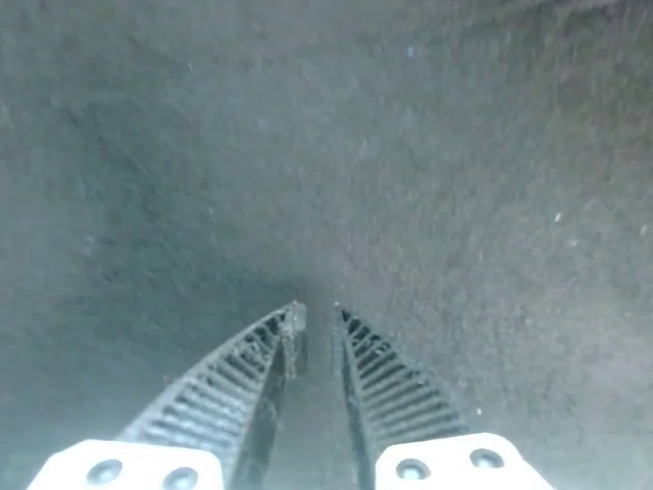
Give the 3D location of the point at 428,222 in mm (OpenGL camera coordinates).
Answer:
(29, 8, -155)

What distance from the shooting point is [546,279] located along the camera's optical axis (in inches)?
5.87

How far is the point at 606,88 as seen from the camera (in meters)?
0.153

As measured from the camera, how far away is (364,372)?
0.335 ft

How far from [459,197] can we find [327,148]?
49 millimetres

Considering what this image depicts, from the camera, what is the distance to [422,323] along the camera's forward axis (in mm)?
152

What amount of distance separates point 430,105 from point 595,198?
0.062 meters

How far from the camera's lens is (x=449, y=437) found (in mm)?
84

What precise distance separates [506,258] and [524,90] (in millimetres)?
57

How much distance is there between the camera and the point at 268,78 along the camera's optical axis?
6.62 inches

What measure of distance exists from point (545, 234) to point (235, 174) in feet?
0.348

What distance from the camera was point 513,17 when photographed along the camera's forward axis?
0.159m

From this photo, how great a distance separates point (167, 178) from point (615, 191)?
147 mm

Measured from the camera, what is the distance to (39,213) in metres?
0.158

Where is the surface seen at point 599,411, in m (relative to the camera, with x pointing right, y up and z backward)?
(0.081, -0.053, -0.146)

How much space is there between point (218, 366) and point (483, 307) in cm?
8.8

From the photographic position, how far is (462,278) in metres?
0.152

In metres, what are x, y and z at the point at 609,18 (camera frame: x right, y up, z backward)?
(0.090, 0.076, -0.155)
